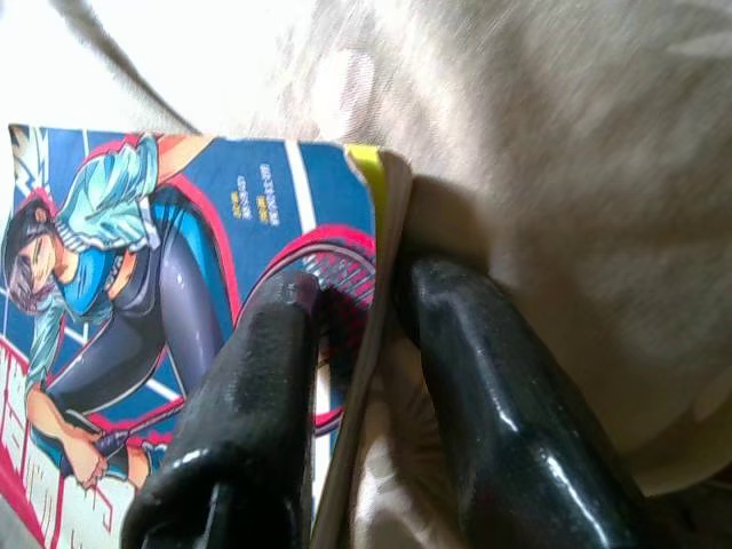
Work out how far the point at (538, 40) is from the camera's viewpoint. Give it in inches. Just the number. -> 3.1
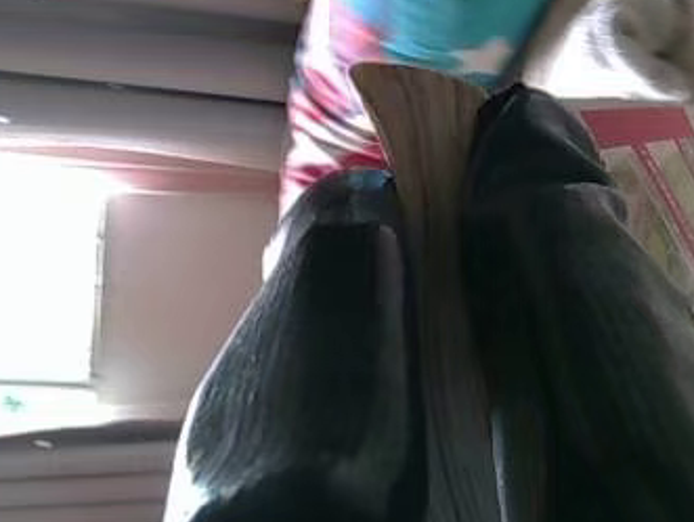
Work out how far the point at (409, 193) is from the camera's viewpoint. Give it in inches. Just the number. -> 3.7
